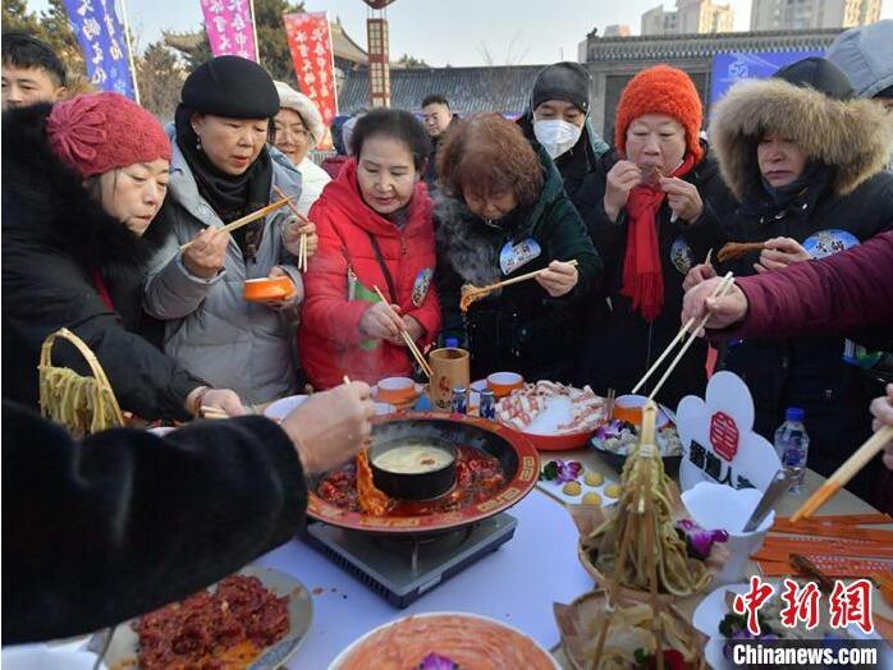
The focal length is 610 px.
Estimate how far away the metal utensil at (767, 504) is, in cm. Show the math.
Opposite edges: (790, 469), (748, 533)
Actual size ≈ 17.5 cm
Apparent size = √((790 − 748)² + (533 − 469)²) = 77 px
Distance = focal length × actual size / apparent size = 610 × 17.5 / 77 = 138.6 cm
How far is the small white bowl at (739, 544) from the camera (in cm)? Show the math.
Opposite edges: (699, 482), (741, 580)
Actual size ≈ 28.3 cm
Apparent size = √((741 − 699)² + (580 − 482)²) = 107 px
Distance = focal length × actual size / apparent size = 610 × 28.3 / 107 = 161.3 cm
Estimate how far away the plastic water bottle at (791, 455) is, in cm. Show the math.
Opposite edges: (791, 407), (791, 491)
Actual size ≈ 29.3 cm
Apparent size = 491 − 407 = 84 px
Distance = focal length × actual size / apparent size = 610 × 29.3 / 84 = 212.8 cm
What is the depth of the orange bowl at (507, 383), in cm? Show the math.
Opposite edges: (486, 382), (523, 382)
Actual size ≈ 15.9 cm
Apparent size = 523 − 486 = 37 px
Distance = focal length × actual size / apparent size = 610 × 15.9 / 37 = 262.1 cm
